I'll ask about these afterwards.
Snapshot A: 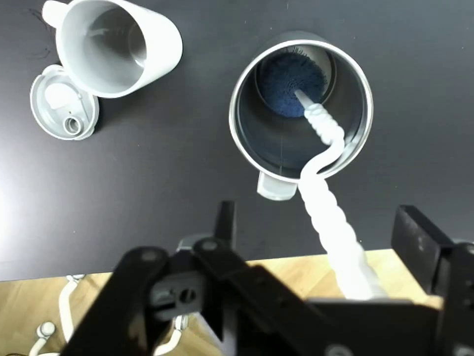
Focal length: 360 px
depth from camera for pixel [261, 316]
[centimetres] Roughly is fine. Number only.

8

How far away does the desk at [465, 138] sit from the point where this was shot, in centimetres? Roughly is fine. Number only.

43

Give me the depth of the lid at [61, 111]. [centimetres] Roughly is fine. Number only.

47

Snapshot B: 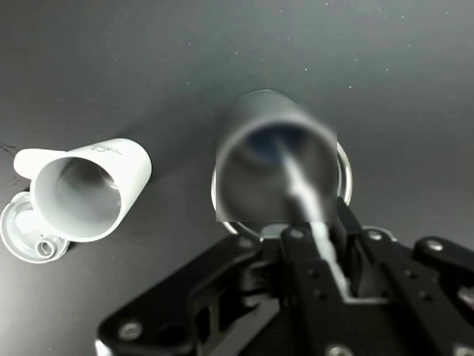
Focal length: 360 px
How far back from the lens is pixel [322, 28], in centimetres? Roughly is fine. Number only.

40

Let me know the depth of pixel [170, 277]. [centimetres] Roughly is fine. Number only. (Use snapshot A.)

11

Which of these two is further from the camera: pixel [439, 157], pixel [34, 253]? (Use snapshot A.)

pixel [34, 253]

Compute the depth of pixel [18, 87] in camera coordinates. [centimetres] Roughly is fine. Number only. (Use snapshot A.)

48

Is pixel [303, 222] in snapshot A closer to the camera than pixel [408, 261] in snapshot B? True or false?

false

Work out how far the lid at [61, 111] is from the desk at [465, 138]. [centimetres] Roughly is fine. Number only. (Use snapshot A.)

50

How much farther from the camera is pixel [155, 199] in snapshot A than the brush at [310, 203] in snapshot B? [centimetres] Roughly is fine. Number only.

35

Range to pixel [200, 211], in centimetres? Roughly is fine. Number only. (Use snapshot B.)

47

